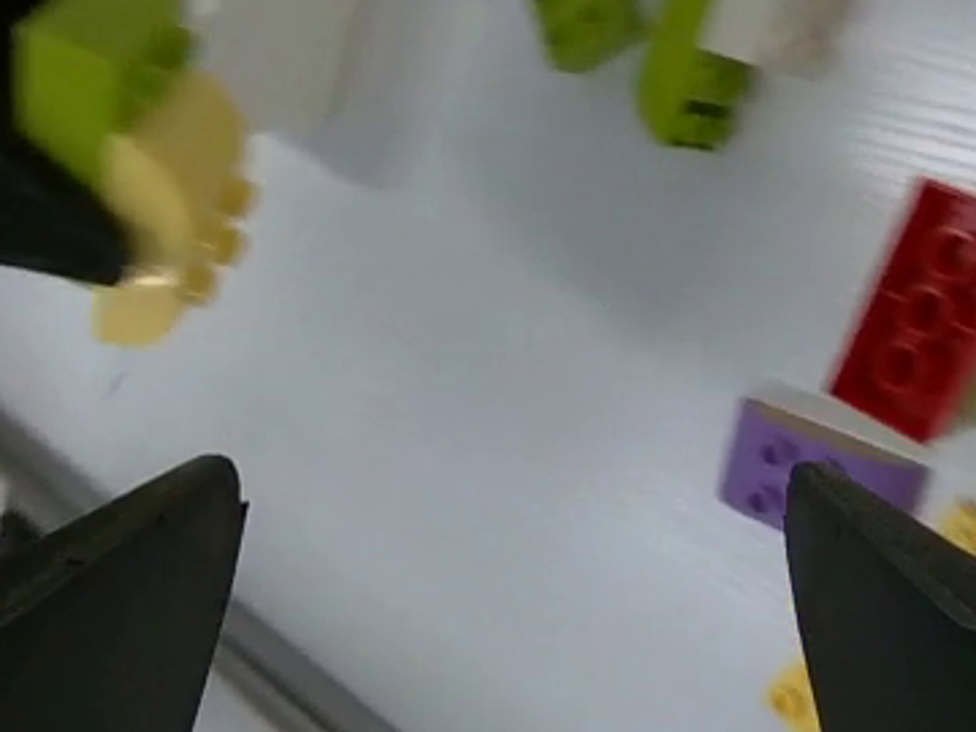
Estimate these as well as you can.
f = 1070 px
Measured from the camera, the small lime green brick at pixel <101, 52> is 0.203 m away.
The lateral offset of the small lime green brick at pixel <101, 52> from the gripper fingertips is 0.081 m to the left.
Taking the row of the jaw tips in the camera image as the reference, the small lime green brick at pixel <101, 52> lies above it.
